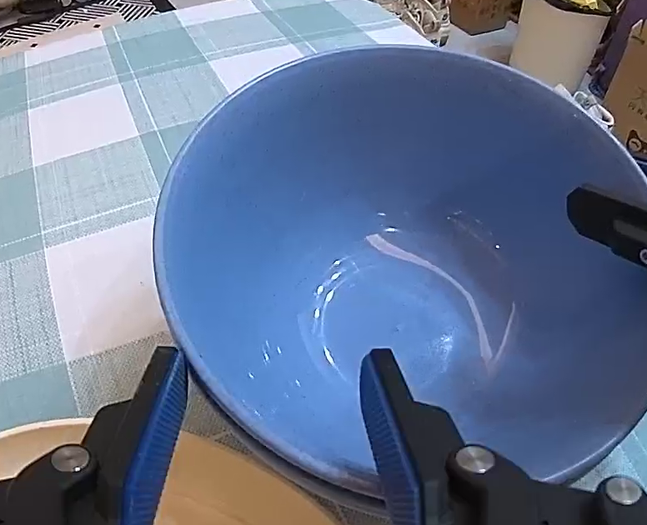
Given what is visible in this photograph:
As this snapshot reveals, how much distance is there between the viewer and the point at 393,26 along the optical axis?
0.559 metres

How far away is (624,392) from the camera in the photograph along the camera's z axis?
5.88 inches

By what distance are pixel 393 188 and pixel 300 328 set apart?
0.082 meters

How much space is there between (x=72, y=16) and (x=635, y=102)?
6.612 ft

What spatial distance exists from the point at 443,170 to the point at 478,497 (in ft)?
0.612

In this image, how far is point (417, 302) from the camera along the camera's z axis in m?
0.235

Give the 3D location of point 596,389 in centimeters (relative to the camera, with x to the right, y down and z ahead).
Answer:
(10.1, 4.7, 16.5)

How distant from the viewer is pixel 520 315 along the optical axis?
0.221 metres

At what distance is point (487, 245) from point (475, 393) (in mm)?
72

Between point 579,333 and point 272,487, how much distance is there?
0.462 feet

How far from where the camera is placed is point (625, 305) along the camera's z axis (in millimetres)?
176

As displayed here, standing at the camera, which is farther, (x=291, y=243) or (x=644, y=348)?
(x=291, y=243)

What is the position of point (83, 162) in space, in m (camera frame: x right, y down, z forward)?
(-0.191, -0.079, 0.372)

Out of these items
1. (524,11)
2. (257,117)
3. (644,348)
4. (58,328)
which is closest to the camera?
(644,348)

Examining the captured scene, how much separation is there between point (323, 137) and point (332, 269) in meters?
0.061

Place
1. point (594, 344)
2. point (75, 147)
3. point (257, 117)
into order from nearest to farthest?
point (594, 344) → point (257, 117) → point (75, 147)

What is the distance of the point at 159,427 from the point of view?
98 mm

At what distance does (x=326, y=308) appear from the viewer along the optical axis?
0.750 ft

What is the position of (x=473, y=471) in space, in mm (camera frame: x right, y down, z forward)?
(26, 36, 80)

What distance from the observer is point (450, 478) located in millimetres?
81

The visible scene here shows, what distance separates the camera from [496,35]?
1753 millimetres

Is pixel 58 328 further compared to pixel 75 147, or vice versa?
pixel 75 147

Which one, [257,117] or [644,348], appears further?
[257,117]
